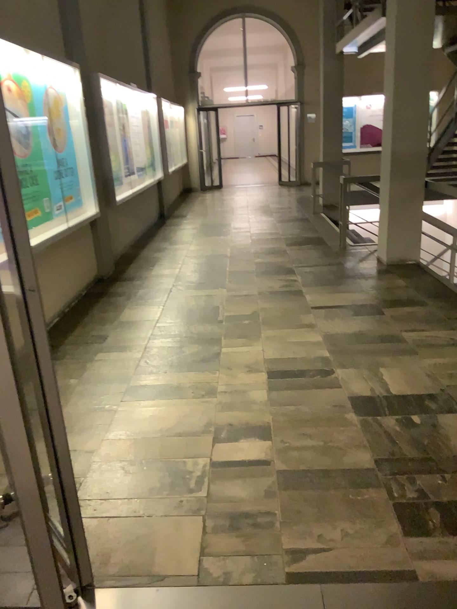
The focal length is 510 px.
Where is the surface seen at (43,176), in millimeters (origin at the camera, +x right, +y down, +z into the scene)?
(-1566, -1034, 4289)

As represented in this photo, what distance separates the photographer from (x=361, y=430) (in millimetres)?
2574

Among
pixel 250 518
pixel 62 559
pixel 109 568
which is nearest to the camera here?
pixel 62 559

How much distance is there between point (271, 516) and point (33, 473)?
1.00 meters

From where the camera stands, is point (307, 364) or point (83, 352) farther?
point (83, 352)

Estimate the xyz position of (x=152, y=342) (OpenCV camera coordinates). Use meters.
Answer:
(-0.57, 0.34, 3.86)

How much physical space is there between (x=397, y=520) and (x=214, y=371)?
1610mm

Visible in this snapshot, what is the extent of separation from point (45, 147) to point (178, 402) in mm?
2629

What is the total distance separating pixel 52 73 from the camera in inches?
172

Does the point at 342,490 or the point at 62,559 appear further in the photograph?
the point at 342,490

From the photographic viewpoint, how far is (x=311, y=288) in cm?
488

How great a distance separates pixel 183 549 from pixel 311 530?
493mm

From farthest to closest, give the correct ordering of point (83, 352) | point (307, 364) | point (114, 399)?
point (83, 352) → point (307, 364) → point (114, 399)

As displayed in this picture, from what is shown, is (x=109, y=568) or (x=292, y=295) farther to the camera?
(x=292, y=295)

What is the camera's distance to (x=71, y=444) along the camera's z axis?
2.61m

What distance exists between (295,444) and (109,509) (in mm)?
923

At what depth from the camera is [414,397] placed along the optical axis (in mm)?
2869

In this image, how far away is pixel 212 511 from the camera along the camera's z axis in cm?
207

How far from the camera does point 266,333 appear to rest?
390 cm

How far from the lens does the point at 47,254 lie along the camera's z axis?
427 cm

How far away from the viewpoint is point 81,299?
16.3 feet

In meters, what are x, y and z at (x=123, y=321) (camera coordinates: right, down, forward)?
(-0.90, 0.20, 4.38)

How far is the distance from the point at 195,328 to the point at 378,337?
4.66 feet
